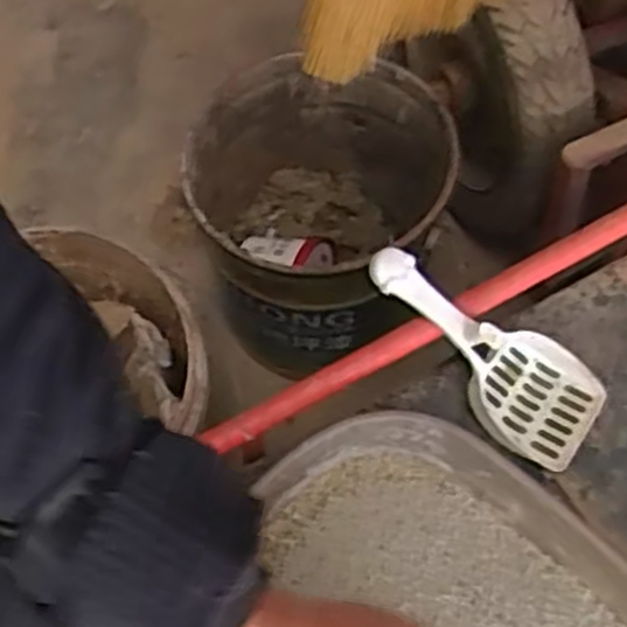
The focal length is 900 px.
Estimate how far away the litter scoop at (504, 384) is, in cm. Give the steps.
Endpoints: (368, 271), (601, 412)
Real size ≈ 22.1 cm
Size in the image = sqrt((601 - 368)^2 + (412 - 271)^2) = 272 px
Depth = focal length * real size / size in the image = 900 * 22.1 / 272 = 73.1 cm
